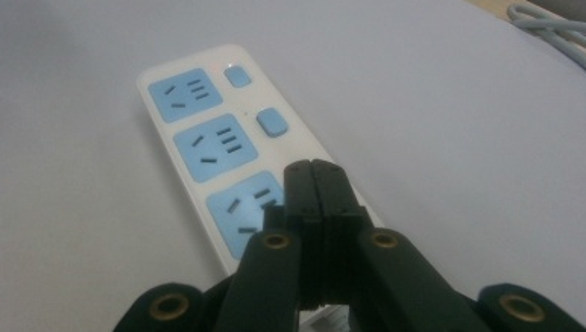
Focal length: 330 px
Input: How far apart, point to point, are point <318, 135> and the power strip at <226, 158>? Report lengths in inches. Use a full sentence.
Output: The straight-line distance between point <318, 135> and the power strip at <226, 158> is 3 inches.
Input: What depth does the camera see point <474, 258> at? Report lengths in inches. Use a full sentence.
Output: The estimated depth of point <474, 258> from the camera is 7 inches.
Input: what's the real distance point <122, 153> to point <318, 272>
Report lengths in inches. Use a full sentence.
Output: The distance of point <122, 153> from point <318, 272> is about 6 inches.
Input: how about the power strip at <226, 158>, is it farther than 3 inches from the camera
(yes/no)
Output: Yes.
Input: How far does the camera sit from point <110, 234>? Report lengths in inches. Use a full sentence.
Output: The distance between the camera and point <110, 234> comes out to 7 inches.
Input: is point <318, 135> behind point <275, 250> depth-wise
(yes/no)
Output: Yes.
